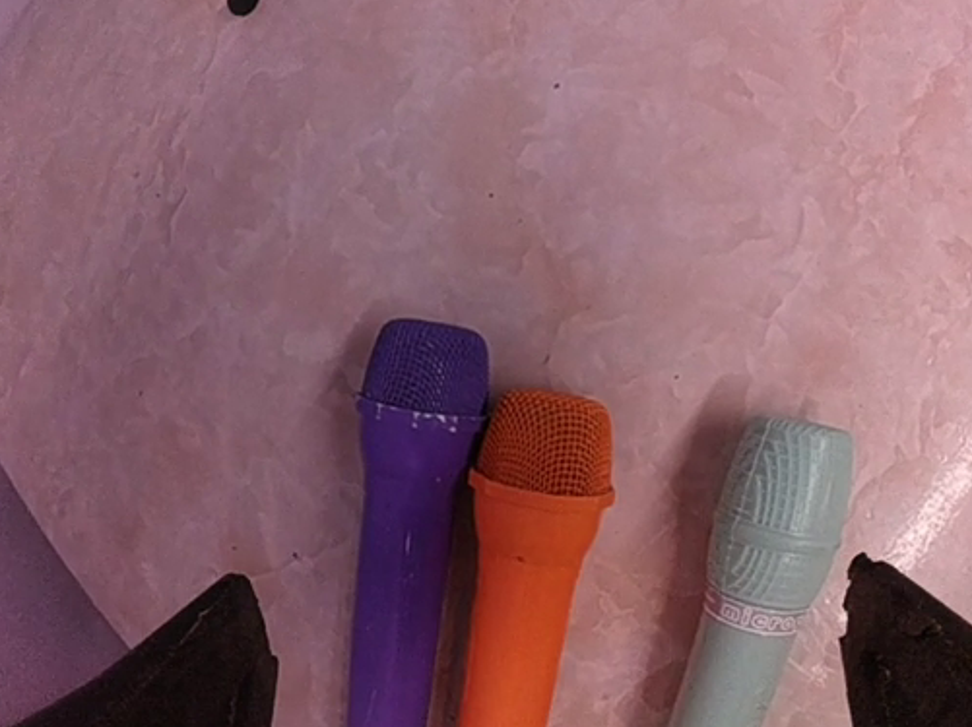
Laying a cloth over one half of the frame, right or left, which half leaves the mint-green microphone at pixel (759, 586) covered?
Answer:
Right
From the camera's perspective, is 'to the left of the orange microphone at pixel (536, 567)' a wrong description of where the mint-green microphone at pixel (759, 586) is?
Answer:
Yes
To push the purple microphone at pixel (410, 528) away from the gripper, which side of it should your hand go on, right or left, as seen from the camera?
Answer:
Right
